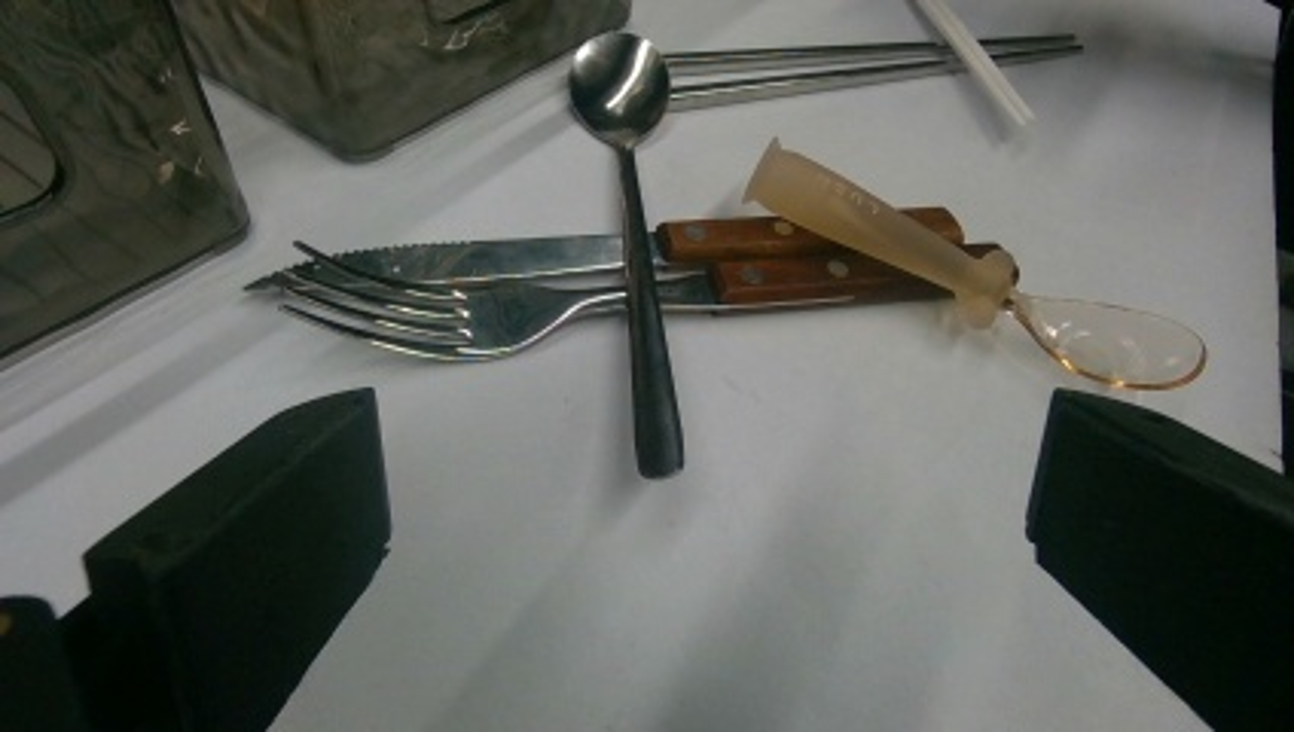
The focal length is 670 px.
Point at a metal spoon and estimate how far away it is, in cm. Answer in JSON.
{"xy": [639, 242], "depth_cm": 18.6}
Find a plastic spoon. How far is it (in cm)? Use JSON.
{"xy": [978, 282], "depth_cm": 18.3}
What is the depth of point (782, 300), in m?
0.184
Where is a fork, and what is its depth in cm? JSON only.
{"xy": [459, 312], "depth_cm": 16.8}
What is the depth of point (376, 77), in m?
0.191
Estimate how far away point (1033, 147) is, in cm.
26.5
